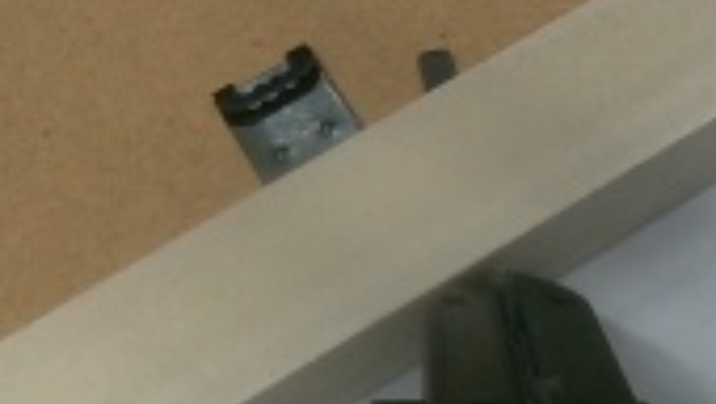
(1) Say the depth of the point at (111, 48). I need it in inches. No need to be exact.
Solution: Around 7 inches.
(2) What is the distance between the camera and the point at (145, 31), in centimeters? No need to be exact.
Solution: 19 centimeters from the camera.
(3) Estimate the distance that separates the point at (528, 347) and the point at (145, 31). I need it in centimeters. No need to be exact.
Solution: Straight line: 12 centimeters.
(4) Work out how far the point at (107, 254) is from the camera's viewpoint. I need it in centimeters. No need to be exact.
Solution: It's roughly 16 centimeters from the lens.
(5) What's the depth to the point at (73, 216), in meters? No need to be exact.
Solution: The point at (73, 216) sits about 0.17 meters away.
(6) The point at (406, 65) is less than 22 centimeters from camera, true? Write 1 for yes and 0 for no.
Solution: 1
